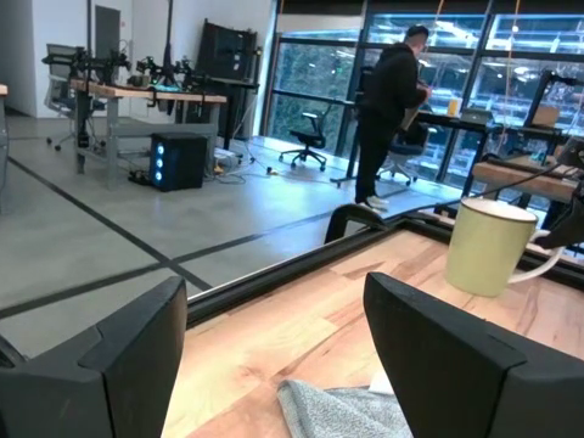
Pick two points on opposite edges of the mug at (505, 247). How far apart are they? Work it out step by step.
Physical size ≈ 12.9 cm
Opposite edges: (494, 296), (516, 207)
Size in pixels = √((516 - 494)² + (296 - 207)²) = 92 px
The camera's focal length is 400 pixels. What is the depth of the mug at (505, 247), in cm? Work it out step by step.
Depth = focal length × physical size / size in pixels = 400 × 12.9 / 92 = 56.1 cm
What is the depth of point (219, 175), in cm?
435.4
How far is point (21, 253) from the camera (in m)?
2.245
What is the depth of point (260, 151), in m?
5.600
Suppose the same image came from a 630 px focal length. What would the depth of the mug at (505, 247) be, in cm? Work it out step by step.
Depth = focal length × physical size / size in pixels = 630 × 12.9 / 92 = 88.3 cm
